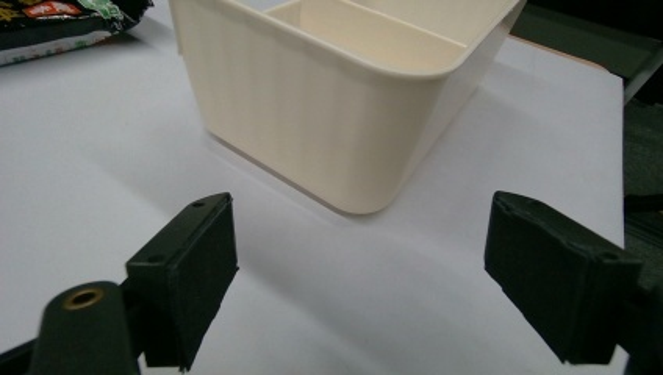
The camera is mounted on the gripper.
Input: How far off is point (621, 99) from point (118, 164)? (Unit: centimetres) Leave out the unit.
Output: 43.1
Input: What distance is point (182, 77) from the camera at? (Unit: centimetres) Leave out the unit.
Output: 25.5
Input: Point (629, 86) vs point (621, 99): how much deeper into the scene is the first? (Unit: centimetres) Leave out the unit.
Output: 105.7
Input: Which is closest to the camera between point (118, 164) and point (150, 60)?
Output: point (118, 164)
